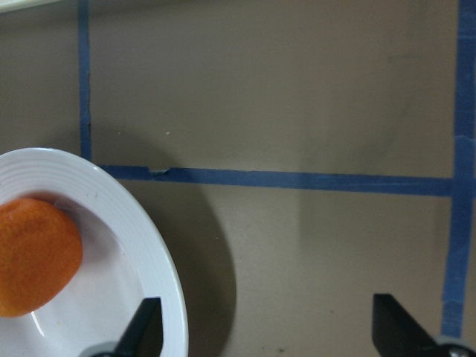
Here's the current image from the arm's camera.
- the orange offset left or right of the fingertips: 13.8 cm to the left
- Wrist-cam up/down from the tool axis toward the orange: up
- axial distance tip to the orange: 6.0 cm
